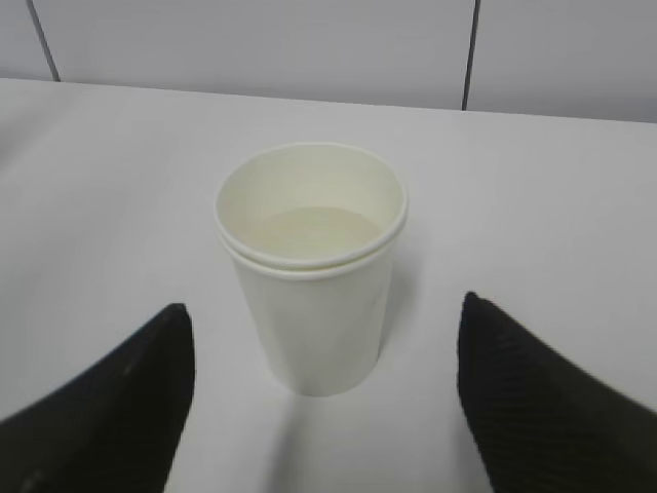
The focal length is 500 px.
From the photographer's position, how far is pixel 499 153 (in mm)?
368

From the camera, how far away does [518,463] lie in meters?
0.088

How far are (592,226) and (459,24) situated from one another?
0.193 m

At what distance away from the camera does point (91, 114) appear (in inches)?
17.89

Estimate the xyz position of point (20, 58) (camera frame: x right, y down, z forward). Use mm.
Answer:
(-320, -175, 523)

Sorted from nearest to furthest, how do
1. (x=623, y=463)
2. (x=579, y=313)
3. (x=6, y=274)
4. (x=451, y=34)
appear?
1. (x=623, y=463)
2. (x=579, y=313)
3. (x=6, y=274)
4. (x=451, y=34)

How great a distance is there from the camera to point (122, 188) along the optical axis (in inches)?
14.11

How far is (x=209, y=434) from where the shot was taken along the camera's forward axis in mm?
210

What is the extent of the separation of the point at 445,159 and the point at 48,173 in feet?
0.966

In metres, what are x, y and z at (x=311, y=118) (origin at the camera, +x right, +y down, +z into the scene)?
(-0.016, -0.092, 0.426)

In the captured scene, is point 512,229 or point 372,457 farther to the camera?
point 512,229

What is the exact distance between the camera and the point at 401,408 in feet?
0.704

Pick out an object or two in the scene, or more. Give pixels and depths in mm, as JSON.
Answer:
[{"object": "paper cup", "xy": [310, 265], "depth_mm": 160}]

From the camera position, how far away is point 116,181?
366 mm

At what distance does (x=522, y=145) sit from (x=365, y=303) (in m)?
0.246

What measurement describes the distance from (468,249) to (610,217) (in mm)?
91

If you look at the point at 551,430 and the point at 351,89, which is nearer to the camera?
the point at 551,430

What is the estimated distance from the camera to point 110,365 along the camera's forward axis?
0.291 feet
